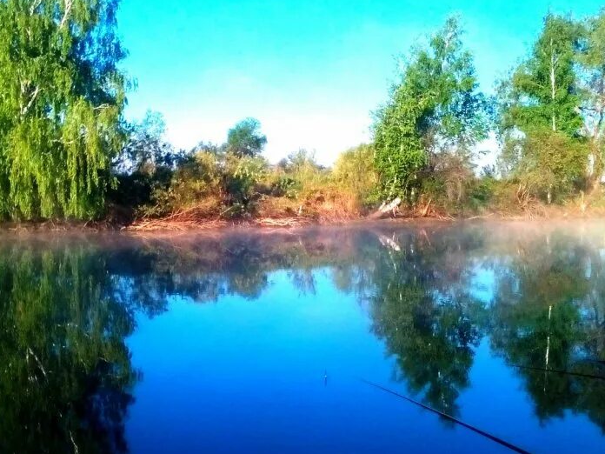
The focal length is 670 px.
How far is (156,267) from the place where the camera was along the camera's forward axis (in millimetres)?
16187

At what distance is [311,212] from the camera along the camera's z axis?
3354cm

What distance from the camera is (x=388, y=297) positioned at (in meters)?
11.5

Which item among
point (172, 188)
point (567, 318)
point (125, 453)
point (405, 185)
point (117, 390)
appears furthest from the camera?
point (405, 185)

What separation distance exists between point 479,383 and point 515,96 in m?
37.1

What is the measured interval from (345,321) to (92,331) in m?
3.49

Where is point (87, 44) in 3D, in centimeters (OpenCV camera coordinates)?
(-896, -758, 2760)

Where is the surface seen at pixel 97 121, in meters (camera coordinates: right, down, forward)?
(-7.63, -3.93, 24.62)

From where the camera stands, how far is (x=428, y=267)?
1572 centimetres

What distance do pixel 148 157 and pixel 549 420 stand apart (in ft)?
90.3

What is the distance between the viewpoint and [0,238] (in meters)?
23.9

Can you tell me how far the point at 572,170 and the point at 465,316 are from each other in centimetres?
2949

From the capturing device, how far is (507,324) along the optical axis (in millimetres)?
9152

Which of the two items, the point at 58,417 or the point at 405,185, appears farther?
the point at 405,185

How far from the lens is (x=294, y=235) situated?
2735cm

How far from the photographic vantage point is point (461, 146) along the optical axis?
121ft

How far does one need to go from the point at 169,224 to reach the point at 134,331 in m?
20.8

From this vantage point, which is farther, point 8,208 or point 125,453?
point 8,208

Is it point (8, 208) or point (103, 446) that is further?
point (8, 208)

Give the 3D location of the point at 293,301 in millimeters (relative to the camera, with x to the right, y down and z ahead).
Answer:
(-157, 1245, 11144)

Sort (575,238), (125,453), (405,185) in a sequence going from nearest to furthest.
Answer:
(125,453) → (575,238) → (405,185)

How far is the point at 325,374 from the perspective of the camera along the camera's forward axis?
22.1ft

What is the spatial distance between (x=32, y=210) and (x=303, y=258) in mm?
12953
